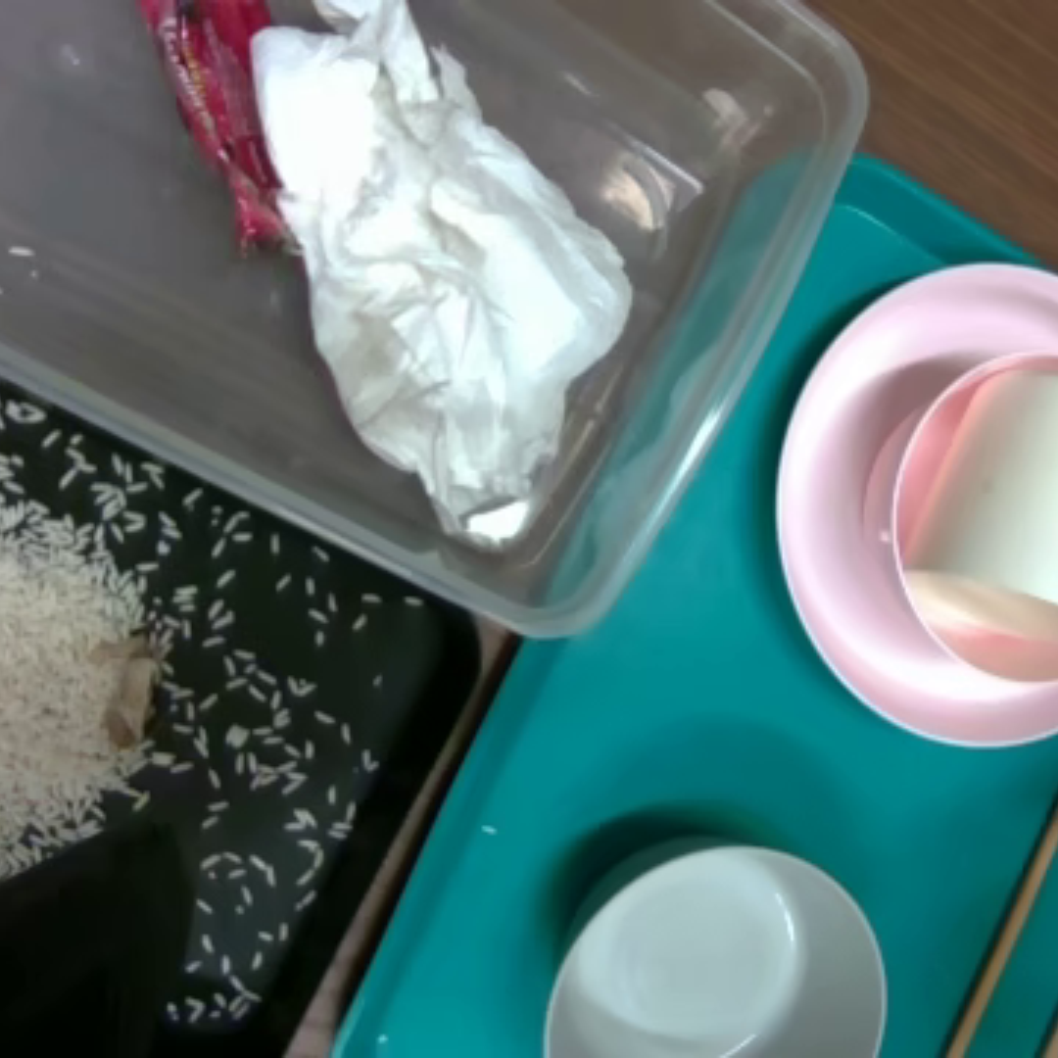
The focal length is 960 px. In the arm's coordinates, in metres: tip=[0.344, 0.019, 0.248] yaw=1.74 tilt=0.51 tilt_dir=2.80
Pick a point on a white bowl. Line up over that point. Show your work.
White bowl: at (721, 965)
Going straight down, the gripper lands at: (459, 614)
Gap right in the picture ≈ 0.099 m
Gap up in the picture ≈ -0.138 m
Picture right, in the arm's axes = (cos(yaw), sin(yaw)) = (cos(1.74), sin(1.74)) = (-0.168, 0.986)
Picture up, in the arm's axes = (-sin(yaw), cos(yaw)) = (-0.986, -0.168)
Move = gap right * picture right + gap up * picture up = 0.099 * (-0.168, 0.986) + (-0.138) * (-0.986, -0.168) = (0.119, 0.121) m
Goal = tip + move = (0.344, 0.019) + (0.119, 0.121) = (0.463, 0.140) m
Distance to move = sqrt(0.119^2 + 0.121^2) = 0.170 m
Lined up before moving (within 0.02 m)? 0.170 >= 0.02, so no
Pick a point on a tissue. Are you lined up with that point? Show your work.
Tissue: at (474, 295)
Going straight down, the gripper lands at: (459, 614)
Gap right in the picture ≈ 0.000 m
Gap up in the picture ≈ 0.103 m
Picture right, in the arm's axes = (cos(yaw), sin(yaw)) = (cos(1.74), sin(1.74)) = (-0.168, 0.986)
Picture up, in the arm's axes = (-sin(yaw), cos(yaw)) = (-0.986, -0.168)
Move = gap right * picture right + gap up * picture up = 0.000 * (-0.168, 0.986) + 0.103 * (-0.986, -0.168) = (-0.102, -0.017) m
Goal = tip + move = (0.344, 0.019) + (-0.102, -0.017) = (0.242, 0.002) m
Distance to move = sqrt((-0.102)^2 + (-0.017)^2) = 0.103 m
Lined up (within 0.02 m)? 0.103 >= 0.02, so no
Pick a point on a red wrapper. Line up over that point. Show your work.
Red wrapper: at (213, 60)
Going straight down, the gripper lands at: (459, 614)
Gap right in the picture ≈ -0.075 m
Gap up in the picture ≈ 0.167 m
Picture right, in the arm's axes = (cos(yaw), sin(yaw)) = (cos(1.74), sin(1.74)) = (-0.168, 0.986)
Picture up, in the arm's axes = (-sin(yaw), cos(yaw)) = (-0.986, -0.168)
Move = gap right * picture right + gap up * picture up = -0.075 * (-0.168, 0.986) + 0.167 * (-0.986, -0.168) = (-0.152, -0.102) m
Goal = tip + move = (0.344, 0.019) + (-0.152, -0.102) = (0.192, -0.083) m
Distance to move = sqrt((-0.152)^2 + (-0.102)^2) = 0.183 m
Lined up before moving (within 0.02 m)? 0.183 >= 0.02, so no
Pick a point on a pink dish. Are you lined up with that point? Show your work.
Pink dish: at (977, 312)
Going straight down, the gripper lands at: (459, 614)
Gap right in the picture ≈ 0.200 m
Gap up in the picture ≈ 0.117 m
Picture right, in the arm's axes = (cos(yaw), sin(yaw)) = (cos(1.74), sin(1.74)) = (-0.168, 0.986)
Picture up, in the arm's axes = (-sin(yaw), cos(yaw)) = (-0.986, -0.168)
Move = gap right * picture right + gap up * picture up = 0.200 * (-0.168, 0.986) + 0.117 * (-0.986, -0.168) = (-0.149, 0.178) m
Goal = tip + move = (0.344, 0.019) + (-0.149, 0.178) = (0.195, 0.197) m
Distance to move = sqrt((-0.149)^2 + 0.178^2) = 0.232 m
Lined up (within 0.02 m)? 0.232 >= 0.02, so no
